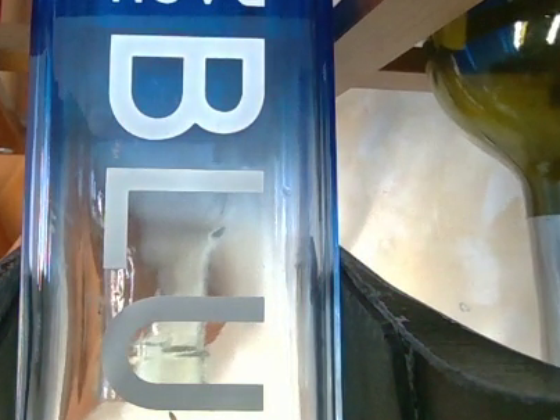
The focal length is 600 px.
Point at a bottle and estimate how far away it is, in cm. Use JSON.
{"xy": [179, 340], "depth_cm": 10.4}
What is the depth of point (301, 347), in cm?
10.5
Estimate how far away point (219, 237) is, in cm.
10.7
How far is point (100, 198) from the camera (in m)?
0.107
